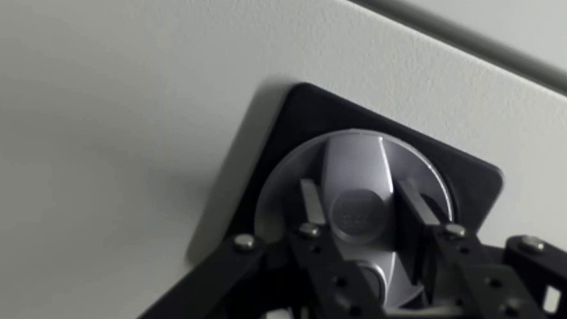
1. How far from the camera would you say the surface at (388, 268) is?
158mm
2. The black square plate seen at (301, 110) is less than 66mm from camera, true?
nope
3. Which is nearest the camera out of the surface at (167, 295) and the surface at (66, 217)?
the surface at (167, 295)
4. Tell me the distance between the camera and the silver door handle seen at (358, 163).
159mm
